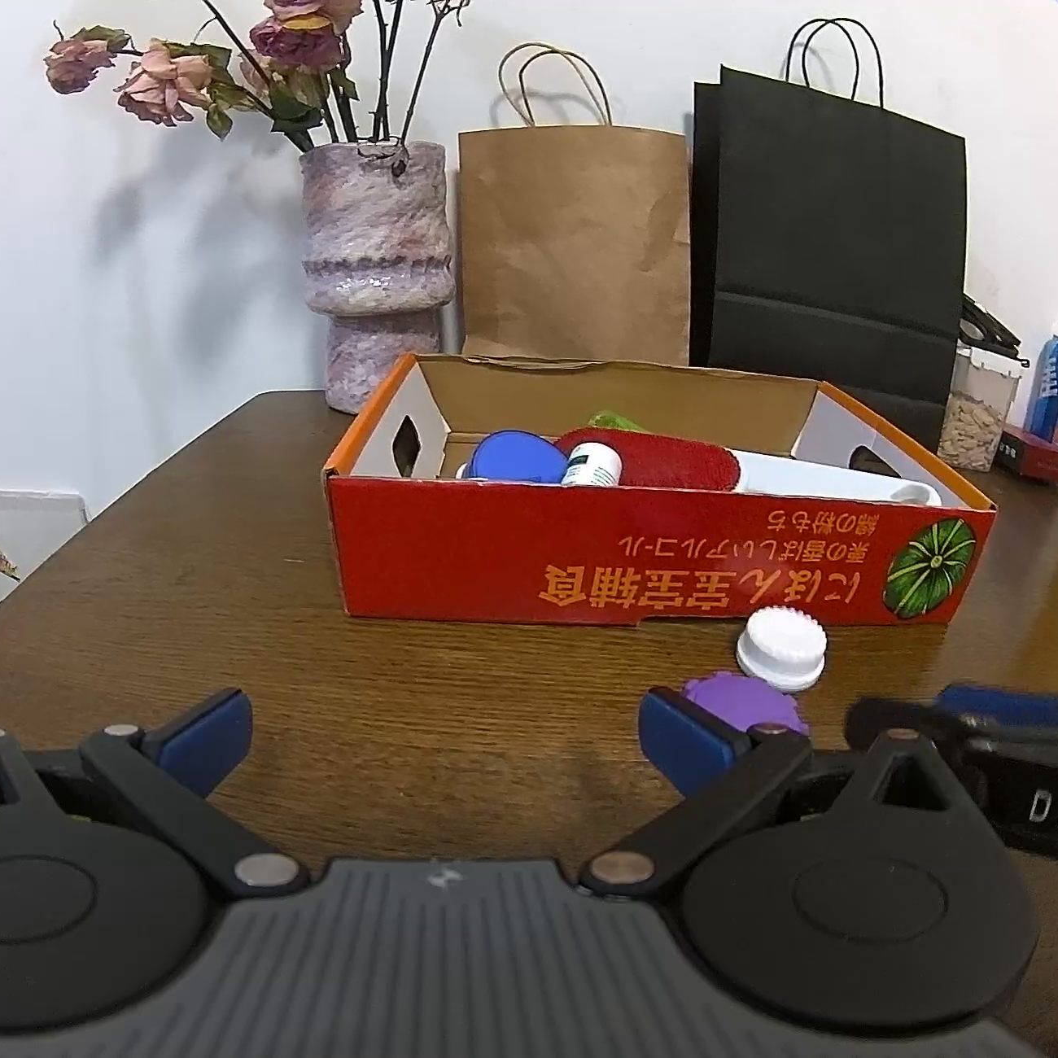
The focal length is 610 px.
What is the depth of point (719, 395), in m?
0.42
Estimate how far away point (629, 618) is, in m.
0.26
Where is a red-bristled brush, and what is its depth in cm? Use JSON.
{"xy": [655, 461], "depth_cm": 31.1}
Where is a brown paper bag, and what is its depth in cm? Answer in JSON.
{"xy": [574, 218], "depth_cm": 45.6}
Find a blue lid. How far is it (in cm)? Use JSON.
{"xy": [511, 453], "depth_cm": 31.4}
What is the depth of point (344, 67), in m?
0.34
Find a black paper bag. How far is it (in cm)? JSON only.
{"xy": [837, 255], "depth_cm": 38.2}
